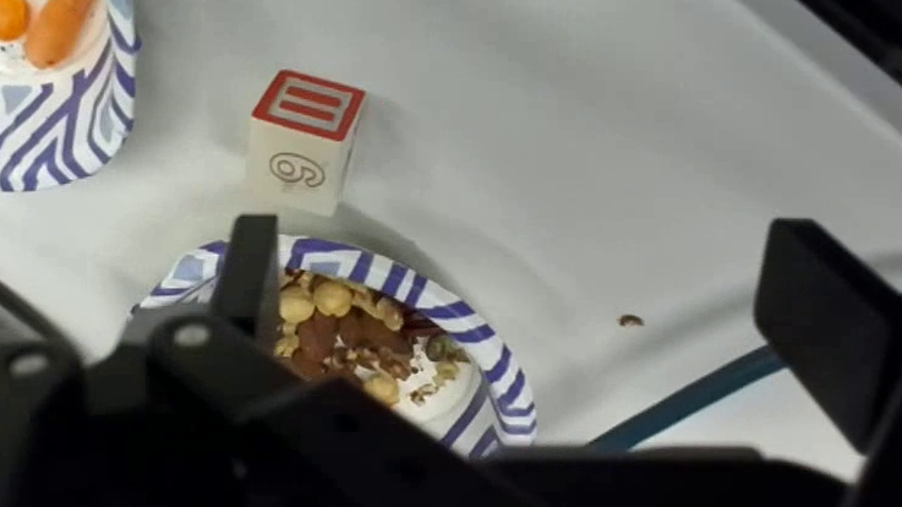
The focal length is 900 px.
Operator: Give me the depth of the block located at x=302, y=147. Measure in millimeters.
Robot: 268mm from the camera.
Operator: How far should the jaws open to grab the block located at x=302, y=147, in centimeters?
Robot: 3.2cm
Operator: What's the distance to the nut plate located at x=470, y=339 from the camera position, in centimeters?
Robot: That's 28.6cm.
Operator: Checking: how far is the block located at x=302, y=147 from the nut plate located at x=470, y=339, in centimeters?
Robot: I'd say 8.2cm.
